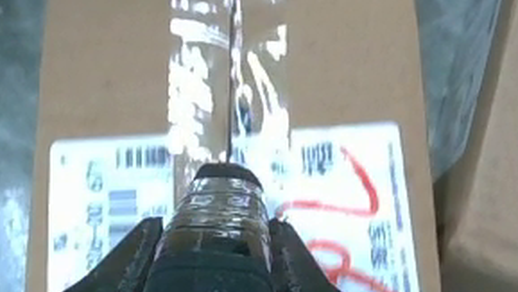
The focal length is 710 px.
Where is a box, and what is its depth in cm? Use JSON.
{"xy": [208, 38], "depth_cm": 27.7}
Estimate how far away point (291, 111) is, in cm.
26.8
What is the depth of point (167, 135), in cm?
26.5
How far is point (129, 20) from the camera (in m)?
0.279
